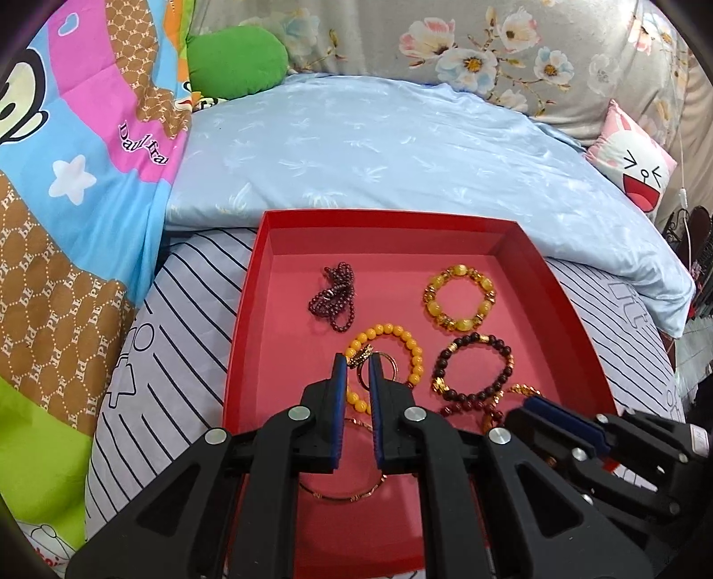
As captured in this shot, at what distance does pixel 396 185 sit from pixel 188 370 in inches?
10.34

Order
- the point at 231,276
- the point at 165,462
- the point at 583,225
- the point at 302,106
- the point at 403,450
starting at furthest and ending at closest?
the point at 302,106, the point at 583,225, the point at 231,276, the point at 165,462, the point at 403,450

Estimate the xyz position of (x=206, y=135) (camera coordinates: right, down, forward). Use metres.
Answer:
(-0.245, -0.253, 0.348)

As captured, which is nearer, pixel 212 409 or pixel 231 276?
pixel 212 409

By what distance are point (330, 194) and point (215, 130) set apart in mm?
307

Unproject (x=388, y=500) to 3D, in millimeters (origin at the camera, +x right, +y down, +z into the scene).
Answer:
(19, 124, 125)

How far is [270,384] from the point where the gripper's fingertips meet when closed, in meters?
0.074

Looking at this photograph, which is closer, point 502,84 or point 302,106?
point 302,106

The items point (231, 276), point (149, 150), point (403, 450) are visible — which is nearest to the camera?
point (403, 450)

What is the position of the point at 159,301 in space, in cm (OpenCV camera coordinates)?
(-17.5, 1.0, 19.8)

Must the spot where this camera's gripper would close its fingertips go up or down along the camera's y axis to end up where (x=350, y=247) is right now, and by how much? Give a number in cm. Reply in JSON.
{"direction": "up", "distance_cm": 7.2}

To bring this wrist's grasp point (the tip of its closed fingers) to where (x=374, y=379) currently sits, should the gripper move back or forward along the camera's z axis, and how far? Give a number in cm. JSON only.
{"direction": "back", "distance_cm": 3.1}

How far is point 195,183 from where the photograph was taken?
0.830ft

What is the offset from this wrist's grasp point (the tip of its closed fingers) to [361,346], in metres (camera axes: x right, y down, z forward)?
(0.004, 0.006, 0.062)

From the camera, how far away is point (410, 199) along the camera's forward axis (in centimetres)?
26.1

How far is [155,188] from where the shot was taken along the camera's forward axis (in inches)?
9.21

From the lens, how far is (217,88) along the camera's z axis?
51.1 centimetres

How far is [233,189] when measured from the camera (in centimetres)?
24.5

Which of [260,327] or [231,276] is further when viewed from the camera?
[231,276]

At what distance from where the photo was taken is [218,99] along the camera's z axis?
0.533 m

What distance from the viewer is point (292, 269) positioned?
0.765 feet

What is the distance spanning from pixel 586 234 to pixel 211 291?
0.461 m

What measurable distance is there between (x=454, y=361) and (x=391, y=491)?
0.103 metres

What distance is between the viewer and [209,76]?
1.565ft

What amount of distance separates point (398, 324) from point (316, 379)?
0.075 m

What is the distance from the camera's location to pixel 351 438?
0.150 meters

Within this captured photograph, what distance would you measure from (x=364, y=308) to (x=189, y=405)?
15.0 cm
